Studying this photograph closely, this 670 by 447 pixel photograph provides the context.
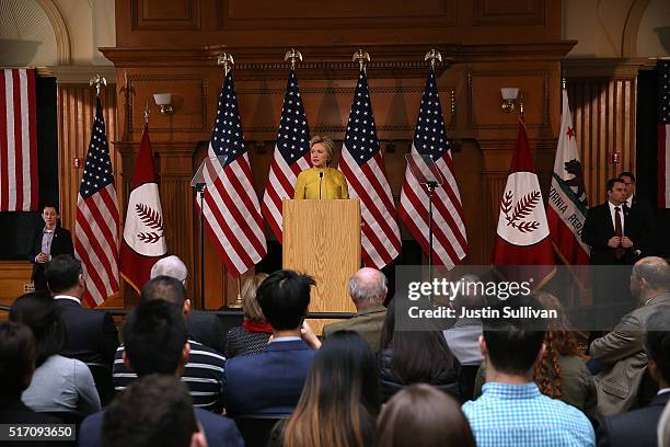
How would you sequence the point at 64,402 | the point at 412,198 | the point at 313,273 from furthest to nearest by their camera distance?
the point at 412,198, the point at 313,273, the point at 64,402

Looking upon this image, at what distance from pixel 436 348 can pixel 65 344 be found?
140 centimetres

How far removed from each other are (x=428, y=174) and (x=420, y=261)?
1.49 m

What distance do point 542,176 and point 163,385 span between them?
749 centimetres

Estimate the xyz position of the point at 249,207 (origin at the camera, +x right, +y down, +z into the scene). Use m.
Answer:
(-0.78, -0.14, 8.53)

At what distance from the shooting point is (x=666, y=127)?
9461mm

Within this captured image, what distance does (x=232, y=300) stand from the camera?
9.02 m

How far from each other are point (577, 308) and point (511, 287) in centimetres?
297

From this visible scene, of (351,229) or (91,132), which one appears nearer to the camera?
(351,229)

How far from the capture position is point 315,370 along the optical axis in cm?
254

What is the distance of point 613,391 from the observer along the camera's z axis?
170 inches

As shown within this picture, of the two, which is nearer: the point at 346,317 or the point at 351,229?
the point at 346,317

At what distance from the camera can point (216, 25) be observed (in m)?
9.15

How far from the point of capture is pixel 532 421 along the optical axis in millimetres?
2500

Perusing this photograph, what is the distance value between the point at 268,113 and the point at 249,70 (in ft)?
1.48

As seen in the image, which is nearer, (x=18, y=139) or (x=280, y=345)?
(x=280, y=345)

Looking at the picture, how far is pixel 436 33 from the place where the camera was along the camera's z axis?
29.6 ft

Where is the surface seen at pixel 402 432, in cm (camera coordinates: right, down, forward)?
(13, 40, 183)

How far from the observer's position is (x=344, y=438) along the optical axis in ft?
8.04

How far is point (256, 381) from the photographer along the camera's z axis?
10.4ft

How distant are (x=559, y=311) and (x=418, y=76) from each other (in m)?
5.71

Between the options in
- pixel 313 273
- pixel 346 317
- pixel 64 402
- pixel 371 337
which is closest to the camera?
pixel 64 402

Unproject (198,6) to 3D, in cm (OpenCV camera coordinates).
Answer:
(-133, -212, 917)
